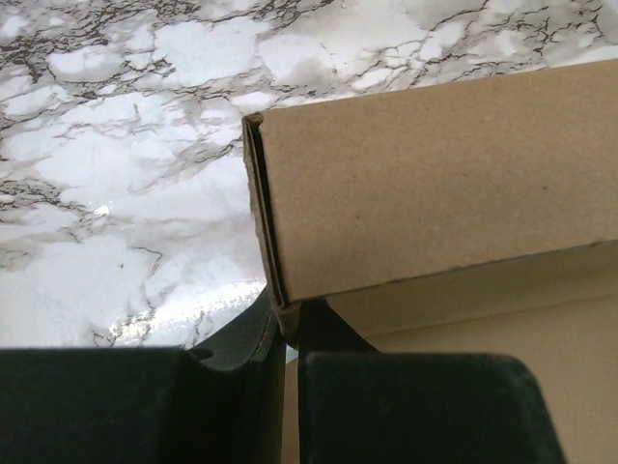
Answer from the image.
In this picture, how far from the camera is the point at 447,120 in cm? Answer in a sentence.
Measured from the camera, the point at 447,120 is 8.6 centimetres away.
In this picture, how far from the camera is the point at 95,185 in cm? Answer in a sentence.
Measured from the camera, the point at 95,185 is 19.2 centimetres away.
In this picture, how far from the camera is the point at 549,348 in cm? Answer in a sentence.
Measured from the camera, the point at 549,348 is 17.8 centimetres away.
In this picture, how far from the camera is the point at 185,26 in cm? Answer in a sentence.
Measured from the camera, the point at 185,26 is 21.3 centimetres away.
